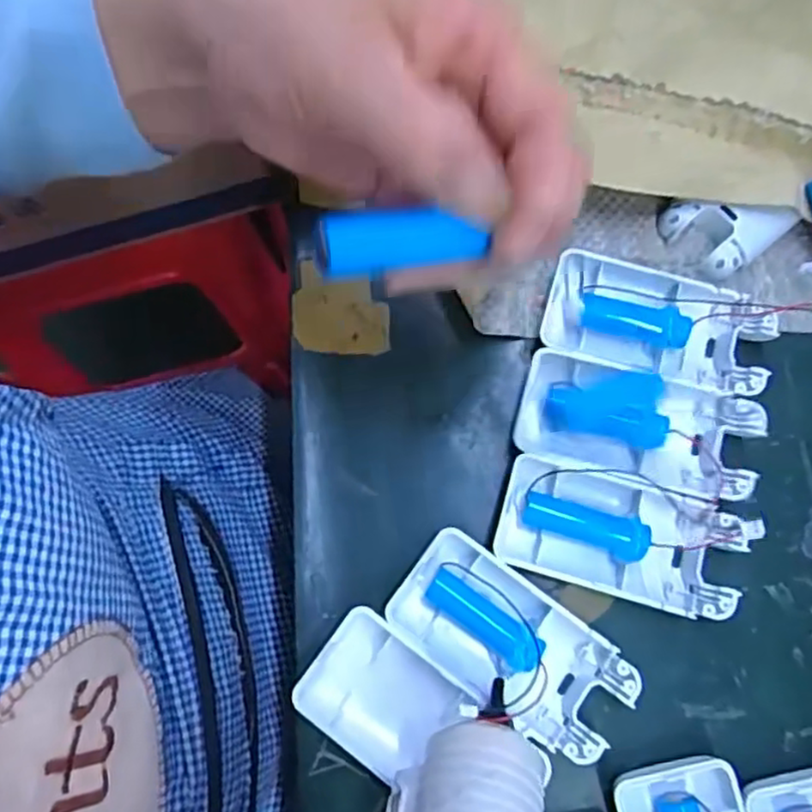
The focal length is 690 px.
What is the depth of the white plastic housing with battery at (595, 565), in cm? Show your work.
Edge pixels: (497, 521), (741, 594)
Actual size ~ 10.1 cm
Size in pixels = sqrt((741 - 497)**2 + (594 - 521)**2) = 255 px
Distance = focal length * actual size / size in pixels = 690 * 10.1 / 255 = 27.3 cm
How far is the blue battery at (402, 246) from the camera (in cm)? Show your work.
Edge pixels: (315, 251), (489, 233)
Actual size ~ 4.7 cm
Size in pixels = sqrt((489 - 315)**2 + (251 - 233)**2) = 175 px
Distance = focal length * actual size / size in pixels = 690 * 4.7 / 175 = 18.5 cm
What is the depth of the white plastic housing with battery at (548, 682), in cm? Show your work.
Edge pixels: (398, 587), (610, 746)
Actual size ~ 10.1 cm
Size in pixels = sqrt((610 - 398)**2 + (746 - 587)**2) = 265 px
Distance = focal length * actual size / size in pixels = 690 * 10.1 / 265 = 26.3 cm
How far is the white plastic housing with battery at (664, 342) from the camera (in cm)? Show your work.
Edge pixels: (552, 279), (776, 336)
Actual size ~ 9.7 cm
Size in pixels = sqrt((776 - 552)**2 + (336 - 279)**2) = 231 px
Distance = focal length * actual size / size in pixels = 690 * 9.7 / 231 = 29.0 cm
